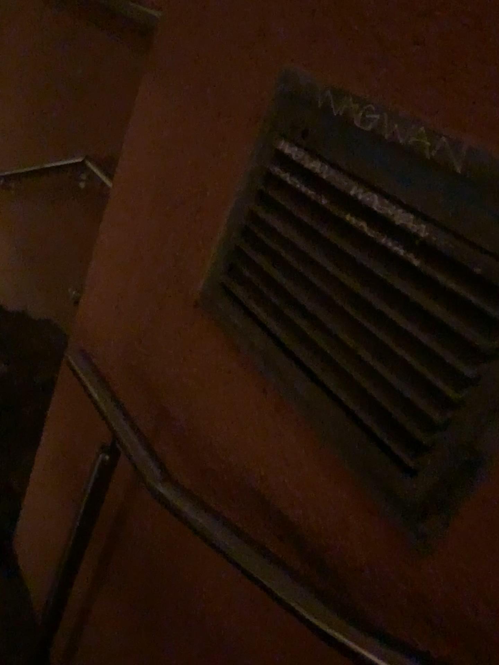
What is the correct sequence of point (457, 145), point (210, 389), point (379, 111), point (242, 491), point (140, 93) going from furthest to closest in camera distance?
1. point (140, 93)
2. point (210, 389)
3. point (242, 491)
4. point (379, 111)
5. point (457, 145)

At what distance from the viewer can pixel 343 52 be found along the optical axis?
703 millimetres

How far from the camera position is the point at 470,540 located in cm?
55

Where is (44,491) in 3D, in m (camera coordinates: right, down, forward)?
(-0.56, 0.46, 1.53)

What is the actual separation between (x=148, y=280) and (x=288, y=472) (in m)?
0.48

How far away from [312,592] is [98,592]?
79 centimetres

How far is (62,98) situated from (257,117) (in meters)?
2.58

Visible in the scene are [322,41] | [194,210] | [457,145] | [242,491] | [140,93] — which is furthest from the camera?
[140,93]

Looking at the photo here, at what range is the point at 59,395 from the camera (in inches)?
58.3

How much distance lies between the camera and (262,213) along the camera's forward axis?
79cm

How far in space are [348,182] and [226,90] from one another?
0.34 metres

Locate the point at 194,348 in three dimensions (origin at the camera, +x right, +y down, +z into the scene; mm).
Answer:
(-91, 38, 937)

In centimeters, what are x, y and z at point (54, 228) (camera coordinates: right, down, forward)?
(-107, -53, 307)

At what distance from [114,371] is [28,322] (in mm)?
1889

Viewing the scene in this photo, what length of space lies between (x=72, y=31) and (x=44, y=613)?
2.78m

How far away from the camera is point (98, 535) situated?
1179 mm

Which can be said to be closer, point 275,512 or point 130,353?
point 275,512

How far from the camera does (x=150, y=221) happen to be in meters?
1.07

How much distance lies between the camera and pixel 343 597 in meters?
0.67

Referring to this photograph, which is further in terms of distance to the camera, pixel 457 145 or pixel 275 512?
pixel 275 512

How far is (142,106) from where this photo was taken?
1104 millimetres

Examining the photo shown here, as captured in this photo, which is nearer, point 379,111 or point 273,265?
point 379,111

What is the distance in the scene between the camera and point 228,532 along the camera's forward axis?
0.72 m
